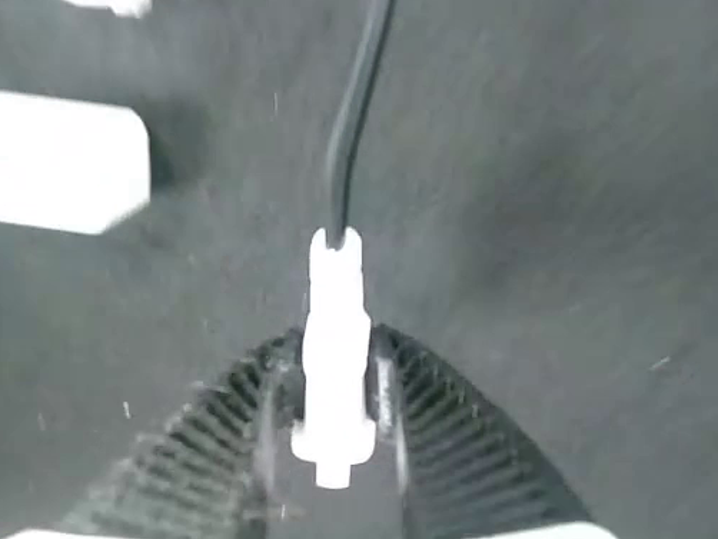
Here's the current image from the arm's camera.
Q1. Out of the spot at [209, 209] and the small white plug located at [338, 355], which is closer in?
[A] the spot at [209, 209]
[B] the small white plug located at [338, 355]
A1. [B] the small white plug located at [338, 355]

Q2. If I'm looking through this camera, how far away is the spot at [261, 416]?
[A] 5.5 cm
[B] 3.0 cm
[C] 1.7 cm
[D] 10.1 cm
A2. [D] 10.1 cm

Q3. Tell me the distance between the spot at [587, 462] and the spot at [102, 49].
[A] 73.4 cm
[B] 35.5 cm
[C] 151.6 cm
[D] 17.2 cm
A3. [D] 17.2 cm

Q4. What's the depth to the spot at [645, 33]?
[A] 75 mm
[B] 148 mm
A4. [B] 148 mm

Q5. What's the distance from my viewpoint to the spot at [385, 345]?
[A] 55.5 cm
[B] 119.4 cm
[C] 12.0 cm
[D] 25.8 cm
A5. [C] 12.0 cm

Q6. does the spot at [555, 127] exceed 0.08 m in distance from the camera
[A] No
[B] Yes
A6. [B] Yes

